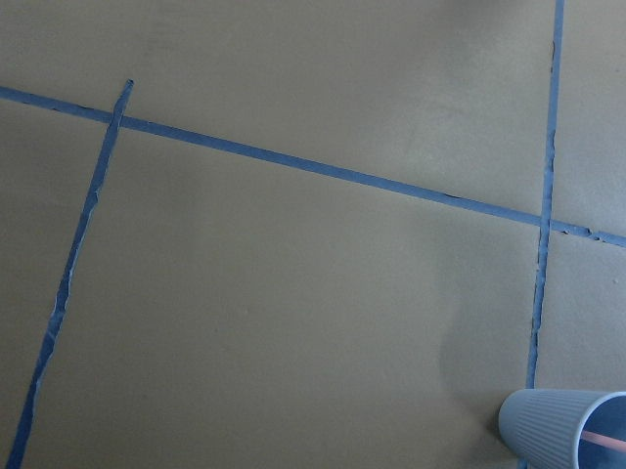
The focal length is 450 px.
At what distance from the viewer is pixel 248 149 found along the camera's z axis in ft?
1.29

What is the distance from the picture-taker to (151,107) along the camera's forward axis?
386mm

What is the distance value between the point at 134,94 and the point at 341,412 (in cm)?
31.8

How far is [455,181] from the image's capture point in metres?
0.42

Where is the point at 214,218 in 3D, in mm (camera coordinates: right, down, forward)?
(-82, -16, 380)

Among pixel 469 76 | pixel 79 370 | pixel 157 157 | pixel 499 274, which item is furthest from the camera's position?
pixel 469 76

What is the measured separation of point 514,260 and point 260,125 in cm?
26.2

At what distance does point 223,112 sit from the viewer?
15.59 inches

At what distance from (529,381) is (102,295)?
14.56 inches

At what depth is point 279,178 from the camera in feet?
1.30

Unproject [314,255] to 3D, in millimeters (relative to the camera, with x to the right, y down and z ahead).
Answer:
(1, 16, 389)

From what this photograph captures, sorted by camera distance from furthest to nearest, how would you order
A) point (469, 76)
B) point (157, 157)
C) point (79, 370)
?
1. point (469, 76)
2. point (157, 157)
3. point (79, 370)

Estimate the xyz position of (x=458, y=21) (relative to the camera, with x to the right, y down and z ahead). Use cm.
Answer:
(14.5, -21.7, 45.6)

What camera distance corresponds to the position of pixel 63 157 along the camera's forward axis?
1.202 feet

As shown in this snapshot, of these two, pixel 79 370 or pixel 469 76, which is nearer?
pixel 79 370

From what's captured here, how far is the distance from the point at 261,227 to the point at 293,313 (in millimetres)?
77

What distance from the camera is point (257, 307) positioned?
0.37 meters

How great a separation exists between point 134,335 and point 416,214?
0.26 metres

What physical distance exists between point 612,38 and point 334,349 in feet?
1.47

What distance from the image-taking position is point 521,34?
46.7 centimetres

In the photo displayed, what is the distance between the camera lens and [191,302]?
0.36 metres

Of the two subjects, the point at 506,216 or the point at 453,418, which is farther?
the point at 506,216

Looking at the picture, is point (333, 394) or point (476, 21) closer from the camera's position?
point (333, 394)
